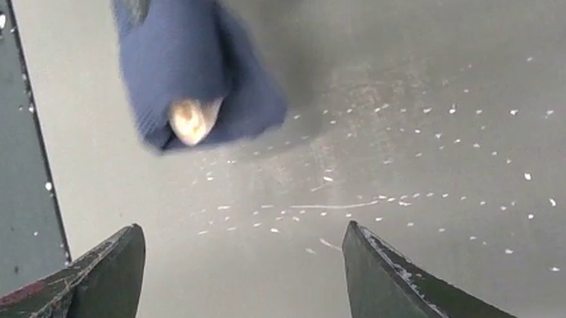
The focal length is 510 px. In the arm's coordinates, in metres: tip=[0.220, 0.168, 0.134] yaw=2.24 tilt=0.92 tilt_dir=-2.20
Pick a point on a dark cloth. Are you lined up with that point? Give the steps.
Dark cloth: pixel (189, 50)
Spot straight below the gripper: (325, 208)
Offset right in the image ≈ -0.035 m
Offset up in the image ≈ 0.065 m
Image right, in the arm's axes = (cos(yaw), sin(yaw)) = (cos(2.24), sin(2.24)) = (-0.620, 0.784)
Image up, in the arm's axes = (-sin(yaw), cos(yaw)) = (-0.784, -0.620)
Move = offset right × image right + offset up × image up = -0.035 × (-0.620, 0.784) + 0.065 × (-0.784, -0.620) = (-0.029, -0.068) m
New position = tip + move = (0.220, 0.168) + (-0.029, -0.068) = (0.191, 0.100) m
Distance to move = √((-0.029)² + (-0.068)²) = 0.074 m
Lined up (within 0.02 m)? 0.074 ≥ 0.02, so no
